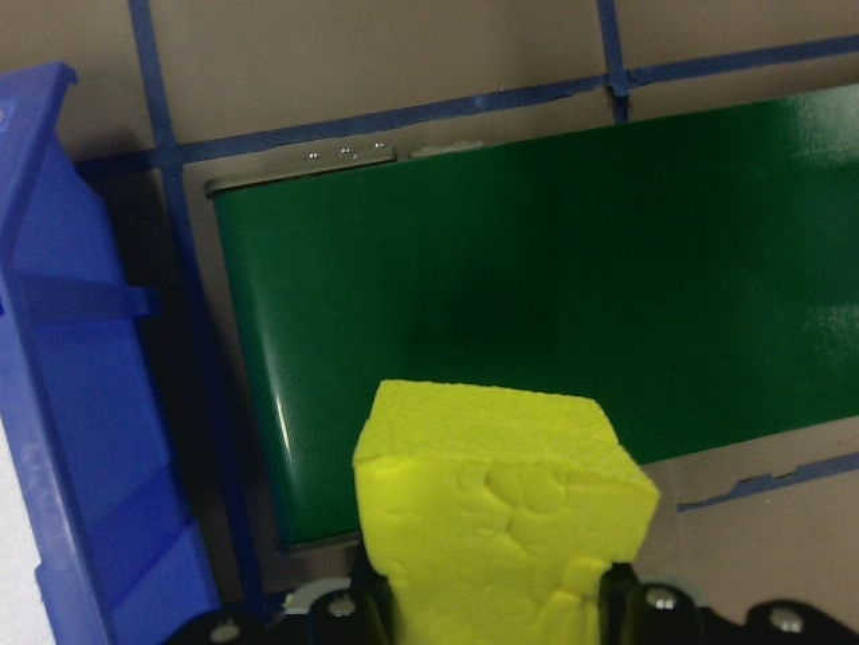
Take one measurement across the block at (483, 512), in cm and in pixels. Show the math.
Actual span ≈ 6.3 cm
Edge pixels: (359, 512), (654, 512)
Span in the image = 654 - 359 = 295 px
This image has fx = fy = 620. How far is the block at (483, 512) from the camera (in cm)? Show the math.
Distance from the camera = focal length × actual span / span in the image = 620 × 6.3 / 295 = 13.2 cm
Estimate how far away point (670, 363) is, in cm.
27.6
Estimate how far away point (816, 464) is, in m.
0.357
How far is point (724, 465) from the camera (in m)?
0.352
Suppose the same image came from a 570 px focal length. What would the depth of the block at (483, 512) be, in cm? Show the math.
Distance from the camera = focal length × actual span / span in the image = 570 × 6.3 / 295 = 12.2 cm
